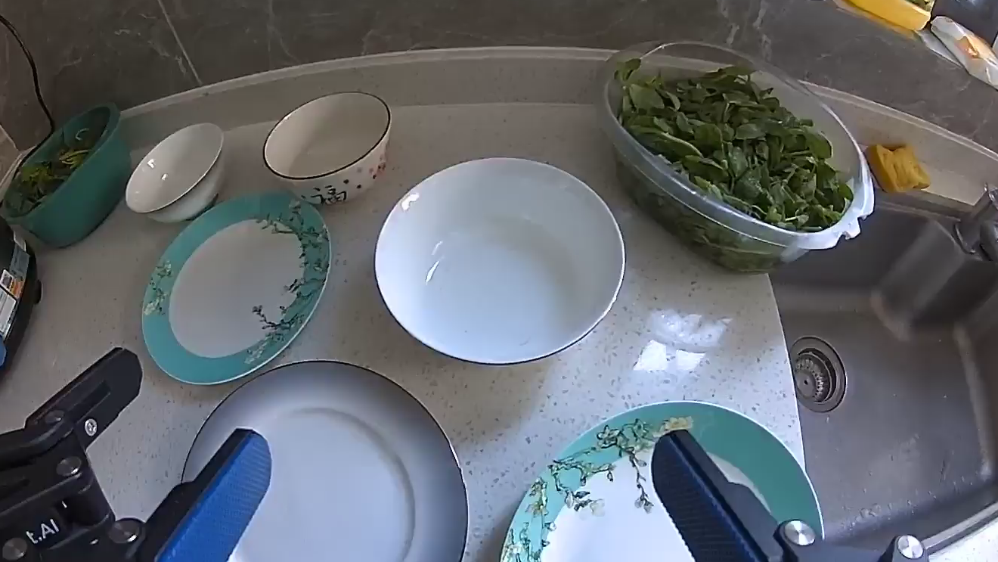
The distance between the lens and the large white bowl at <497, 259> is 14 in.
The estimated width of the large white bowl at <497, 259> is 6 in.
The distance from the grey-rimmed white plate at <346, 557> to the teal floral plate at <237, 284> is 9 in.
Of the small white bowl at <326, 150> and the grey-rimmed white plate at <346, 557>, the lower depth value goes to the grey-rimmed white plate.
